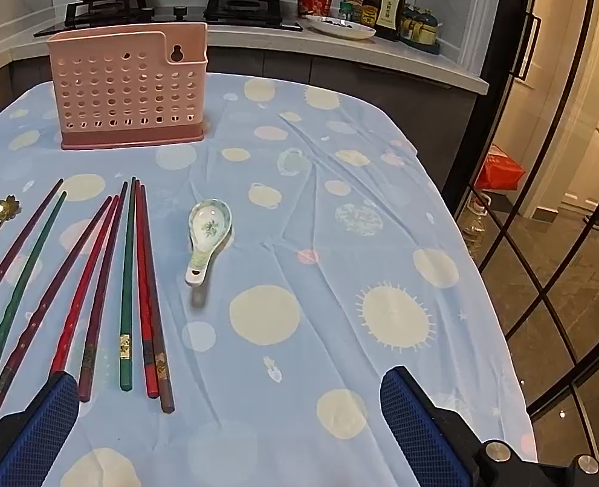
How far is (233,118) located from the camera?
1.695 feet

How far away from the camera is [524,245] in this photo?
6.241 feet

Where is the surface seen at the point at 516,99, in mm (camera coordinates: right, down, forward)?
(1299, -839, 1808)

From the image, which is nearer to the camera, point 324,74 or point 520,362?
point 324,74

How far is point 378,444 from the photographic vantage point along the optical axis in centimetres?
20.8

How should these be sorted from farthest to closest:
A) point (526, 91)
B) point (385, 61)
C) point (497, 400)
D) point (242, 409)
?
point (526, 91)
point (385, 61)
point (497, 400)
point (242, 409)

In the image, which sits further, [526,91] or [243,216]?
[526,91]

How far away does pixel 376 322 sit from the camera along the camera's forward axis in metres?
0.28

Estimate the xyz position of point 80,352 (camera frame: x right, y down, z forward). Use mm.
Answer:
(-142, 71, 208)

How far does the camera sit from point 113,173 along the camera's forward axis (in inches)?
14.36

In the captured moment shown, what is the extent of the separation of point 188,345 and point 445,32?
4.321ft

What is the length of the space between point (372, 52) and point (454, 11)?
1.591 ft

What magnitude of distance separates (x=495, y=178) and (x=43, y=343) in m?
1.51

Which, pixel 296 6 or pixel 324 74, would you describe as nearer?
pixel 324 74

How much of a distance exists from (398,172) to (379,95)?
0.57 meters

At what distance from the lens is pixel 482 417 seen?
235 millimetres

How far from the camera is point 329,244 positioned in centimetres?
34.1

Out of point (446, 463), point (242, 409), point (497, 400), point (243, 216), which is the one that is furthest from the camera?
point (243, 216)

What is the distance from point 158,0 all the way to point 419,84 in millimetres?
977

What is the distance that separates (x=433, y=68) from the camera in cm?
89.7

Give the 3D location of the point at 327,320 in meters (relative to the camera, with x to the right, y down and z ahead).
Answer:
(0.022, 0.057, 0.275)

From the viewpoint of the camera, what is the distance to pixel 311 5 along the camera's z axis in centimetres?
111.9

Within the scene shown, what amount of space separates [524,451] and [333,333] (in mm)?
185
